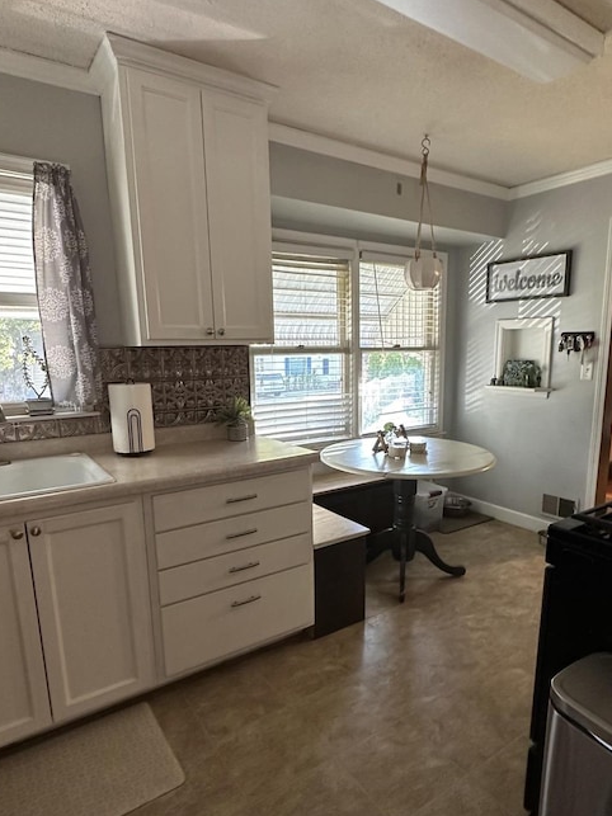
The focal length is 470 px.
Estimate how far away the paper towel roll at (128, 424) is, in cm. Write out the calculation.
Edge pixels: (128, 384), (134, 456)
Actual size ≈ 31.3 cm
Size in the image = √((134 - 128)² + (456 - 384)²) = 72 px
Depth = focal length · actual size / size in the image = 470 · 31.3 / 72 = 204.3 cm
